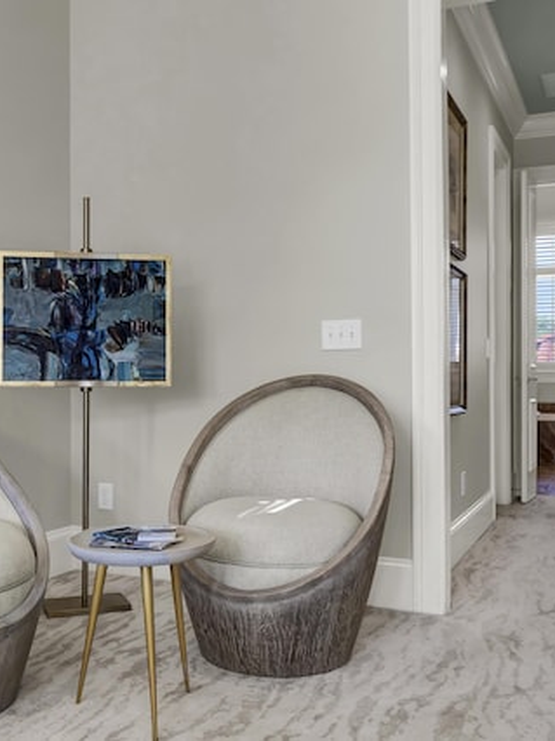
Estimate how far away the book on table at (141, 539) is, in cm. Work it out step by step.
Opposite edges: (90, 537), (181, 538)
True span: about 23.1 cm
Apparent span = sqrt((181 - 90)^2 + (538 - 537)^2) = 91 px
Focal length: about 800 px
Depth = focal length * true span / apparent span = 800 * 23.1 / 91 = 203.1 cm
